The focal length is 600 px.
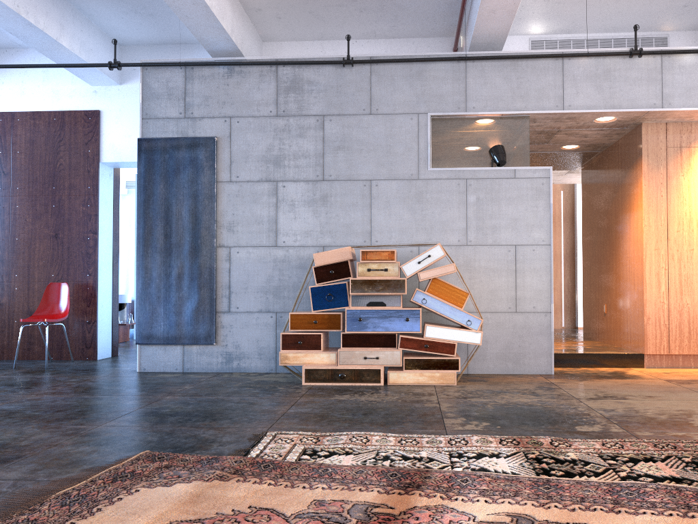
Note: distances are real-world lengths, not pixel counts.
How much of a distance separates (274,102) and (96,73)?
244cm

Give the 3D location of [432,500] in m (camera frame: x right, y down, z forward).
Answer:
(0.23, 0.89, 2.38)

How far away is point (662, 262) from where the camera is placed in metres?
6.64

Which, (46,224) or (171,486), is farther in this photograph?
(46,224)

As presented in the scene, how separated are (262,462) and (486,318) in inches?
149

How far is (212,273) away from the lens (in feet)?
21.0

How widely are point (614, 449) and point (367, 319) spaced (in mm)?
2773

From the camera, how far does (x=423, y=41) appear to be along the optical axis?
24.4 feet

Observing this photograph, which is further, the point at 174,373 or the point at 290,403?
the point at 174,373

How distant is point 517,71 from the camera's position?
6.30 metres

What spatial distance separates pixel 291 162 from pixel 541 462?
4407 mm

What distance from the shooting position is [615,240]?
7542 mm

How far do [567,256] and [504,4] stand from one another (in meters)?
6.41

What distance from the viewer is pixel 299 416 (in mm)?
4138

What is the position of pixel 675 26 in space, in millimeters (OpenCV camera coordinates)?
(3546, -2929, 7129)

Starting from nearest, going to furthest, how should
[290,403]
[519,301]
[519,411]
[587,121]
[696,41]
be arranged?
[519,411] < [290,403] < [519,301] < [587,121] < [696,41]

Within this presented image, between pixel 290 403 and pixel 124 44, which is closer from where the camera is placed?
pixel 290 403

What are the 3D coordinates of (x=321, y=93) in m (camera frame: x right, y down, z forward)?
(-0.57, -1.93, 6.42)

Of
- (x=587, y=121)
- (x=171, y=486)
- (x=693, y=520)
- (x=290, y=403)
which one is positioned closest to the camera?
(x=693, y=520)

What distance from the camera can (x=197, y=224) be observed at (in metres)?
6.42

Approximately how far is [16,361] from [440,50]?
644cm

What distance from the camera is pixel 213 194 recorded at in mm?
6433

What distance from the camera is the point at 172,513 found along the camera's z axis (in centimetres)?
227
